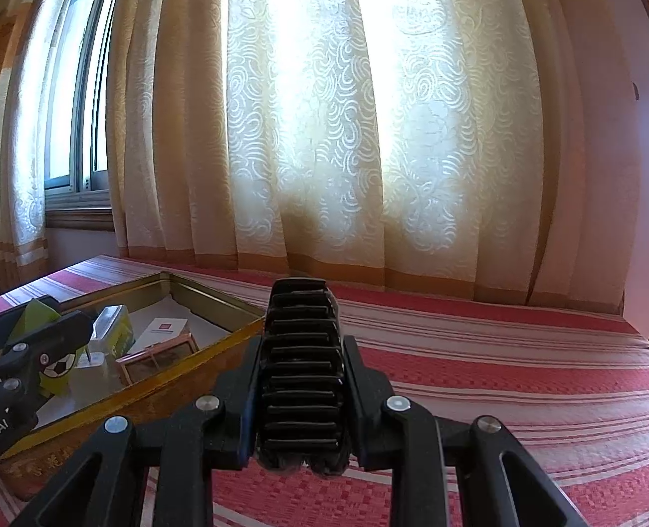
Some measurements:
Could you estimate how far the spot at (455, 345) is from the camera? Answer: 0.34 m
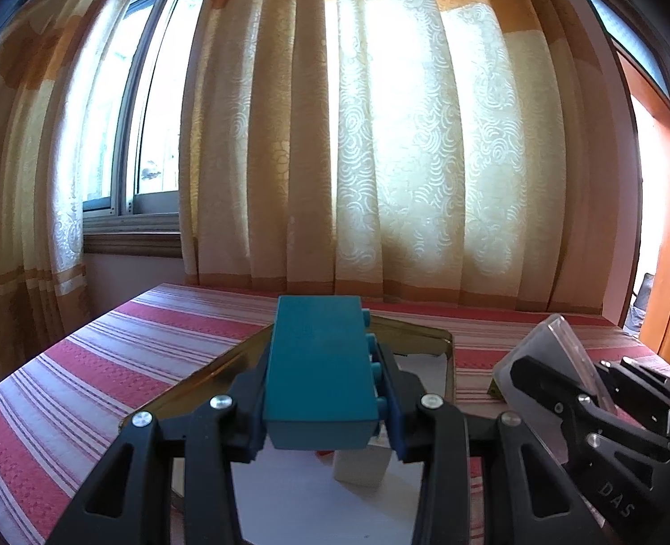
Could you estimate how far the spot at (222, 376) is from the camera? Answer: 0.21 m
